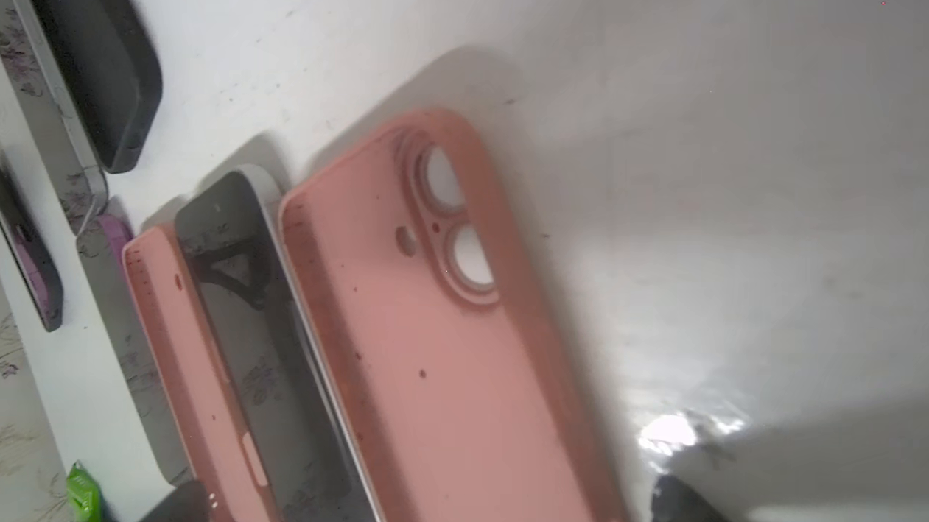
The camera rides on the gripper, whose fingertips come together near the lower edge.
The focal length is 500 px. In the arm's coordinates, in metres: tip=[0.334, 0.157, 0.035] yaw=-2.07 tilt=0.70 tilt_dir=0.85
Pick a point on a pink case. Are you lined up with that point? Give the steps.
Pink case: pixel (474, 400)
Spot straight below the gripper: (505, 424)
Gap right in the picture ~ -0.009 m
Gap up in the picture ~ 0.001 m
Picture right, in the arm's axes = (cos(yaw), sin(yaw)) = (cos(-2.07), sin(-2.07)) = (-0.479, -0.878)
Picture up, in the arm's axes = (-sin(yaw), cos(yaw)) = (0.878, -0.479)
Move = gap right * picture right + gap up * picture up = -0.009 * (-0.479, -0.878) + 0.001 * (0.878, -0.479) = (0.005, 0.007) m
New position = tip + move = (0.334, 0.157) + (0.005, 0.007) = (0.339, 0.164) m
Distance to move = sqrt(0.005**2 + 0.007**2) = 0.009 m
Lined up (within 0.02 m)? 0.009 < 0.02, so yes
